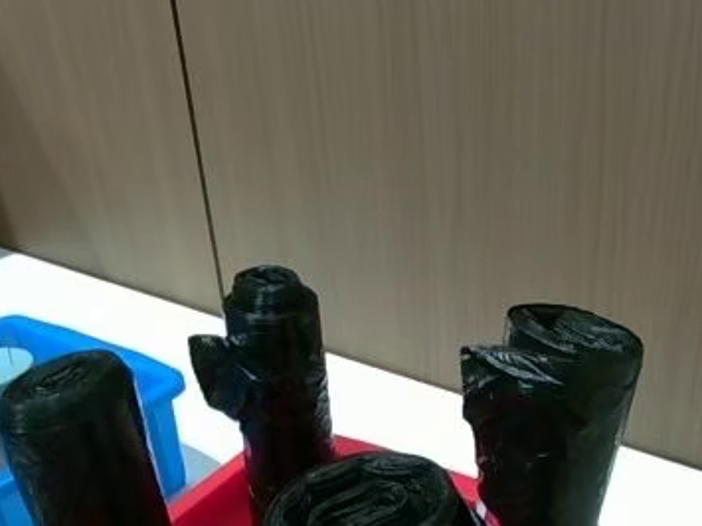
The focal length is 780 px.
[request] camera to pixel [38, 182] distance pls
[reply] From the lens, pixel [38, 182] is about 800 mm away.
[request] i need the depth for pixel [570, 333]
[reply] Pixel [570, 333] sits 255 mm from the camera.
[request] How much distance separates the camera from pixel [457, 434]?
[reply] Pixel [457, 434] sits 490 mm from the camera.
[request] Tell me the distance from the camera to pixel [384, 169].
[reply] The estimated depth of pixel [384, 169] from the camera is 514 mm.
[request] How far away from the viewer does pixel [351, 86] sit?
[reply] From where the picture was taken, pixel [351, 86] is about 511 mm away.
[request] Check which of pixel [297, 335] and pixel [471, 404] is farther from the camera.
[reply] Depth comparison of pixel [297, 335] and pixel [471, 404]: the farther is pixel [297, 335].
